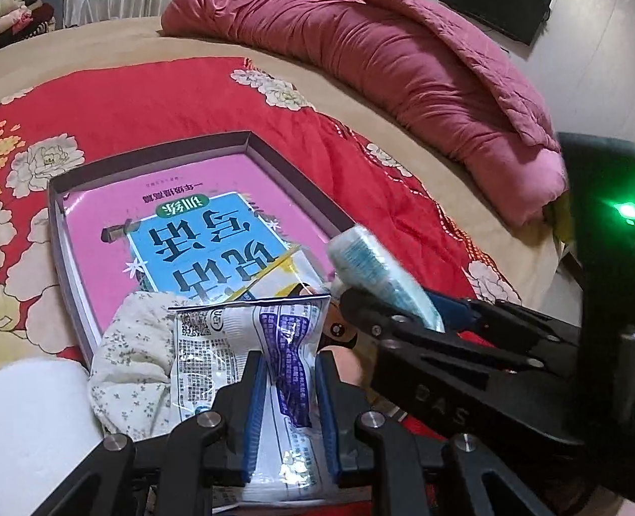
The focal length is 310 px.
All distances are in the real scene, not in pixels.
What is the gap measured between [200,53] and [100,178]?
0.62 meters

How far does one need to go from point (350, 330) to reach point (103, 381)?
0.12m

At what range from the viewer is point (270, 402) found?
0.10m

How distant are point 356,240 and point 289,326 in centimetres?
6.5

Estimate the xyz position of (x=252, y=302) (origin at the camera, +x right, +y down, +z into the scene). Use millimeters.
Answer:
(-27, 18, 126)

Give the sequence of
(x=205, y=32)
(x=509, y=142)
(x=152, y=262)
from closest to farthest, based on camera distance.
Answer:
(x=152, y=262) → (x=509, y=142) → (x=205, y=32)

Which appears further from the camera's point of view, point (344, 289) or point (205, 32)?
point (205, 32)

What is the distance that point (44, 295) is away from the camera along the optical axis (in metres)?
0.16

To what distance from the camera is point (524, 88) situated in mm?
418

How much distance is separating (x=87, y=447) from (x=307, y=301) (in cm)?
11.1

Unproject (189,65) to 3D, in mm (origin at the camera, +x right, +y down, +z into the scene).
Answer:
(-248, -399, 500)

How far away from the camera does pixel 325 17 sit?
0.63 meters

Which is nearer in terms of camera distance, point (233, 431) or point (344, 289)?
point (233, 431)

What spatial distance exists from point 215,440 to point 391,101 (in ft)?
2.33

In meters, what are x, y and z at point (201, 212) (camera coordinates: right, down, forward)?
(-0.102, -0.042, 0.258)

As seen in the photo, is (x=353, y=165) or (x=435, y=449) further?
(x=353, y=165)

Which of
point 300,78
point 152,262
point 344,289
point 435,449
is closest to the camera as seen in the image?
point 435,449

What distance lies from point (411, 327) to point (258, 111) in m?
0.43

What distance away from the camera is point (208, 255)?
0.23m

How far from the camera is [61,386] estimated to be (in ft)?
0.29

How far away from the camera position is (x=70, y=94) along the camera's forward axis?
331 millimetres

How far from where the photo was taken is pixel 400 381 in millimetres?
96

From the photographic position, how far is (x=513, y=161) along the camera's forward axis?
0.43 meters
